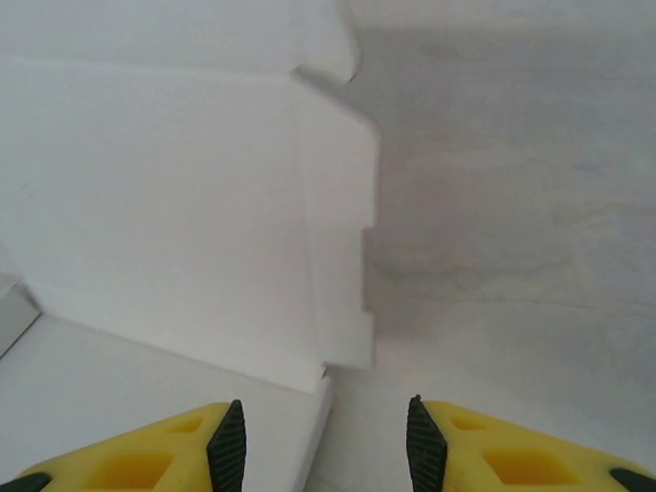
Between the spot at 517,296 and the spot at 448,90, the nearer to the camera turns out to be the spot at 517,296.
The spot at 517,296 lies at a distance from the spot at 600,466 of about sixteen centimetres.
As the crow flies, the spot at 448,90 to the spot at 194,160 is eighteen centimetres.
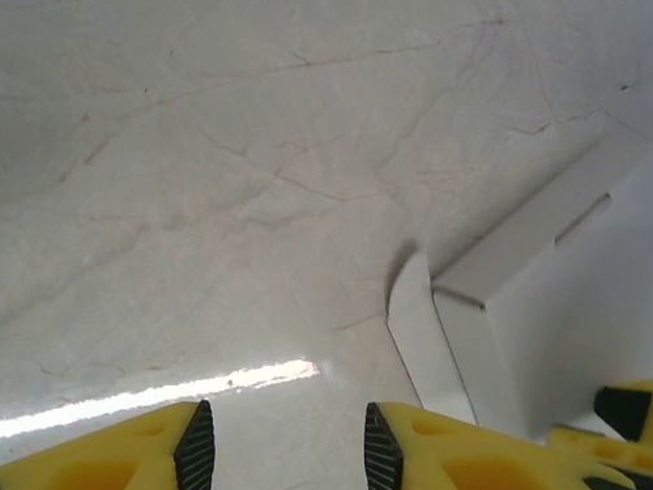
Between the spot at 248,306 and the spot at 180,60, the nearer to the camera turns out to be the spot at 180,60.
The spot at 180,60 lies at a distance from the spot at 248,306 of about eight centimetres.
As the crow flies, the spot at 342,275 to the spot at 48,166 is eleven centimetres.
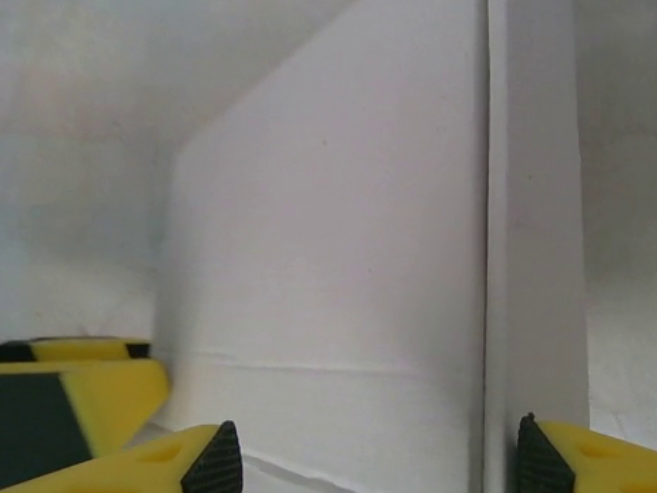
Between the spot at 473,49 and the spot at 52,241, the nearer to the camera turns out to be the spot at 473,49.
The spot at 643,358 lies at a distance from the spot at 473,49 of about ten centimetres.
As the crow flies, the spot at 113,317 to the spot at 567,486 is thirty-nine centimetres.
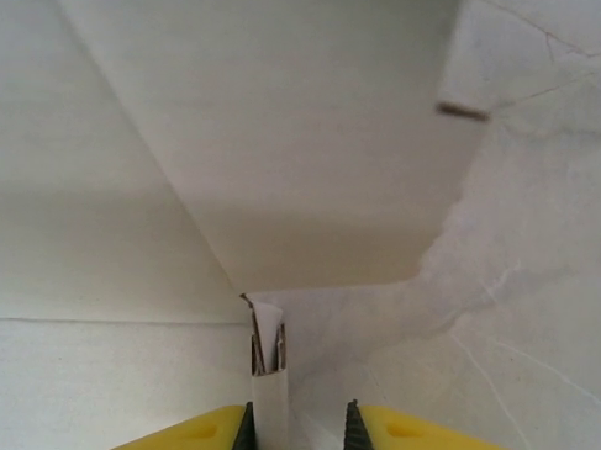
The spot at 33,74 lies at a distance from the spot at 337,440 of about ten centimetres.
As the crow flies, the spot at 396,318 to the spot at 107,237 is six centimetres.
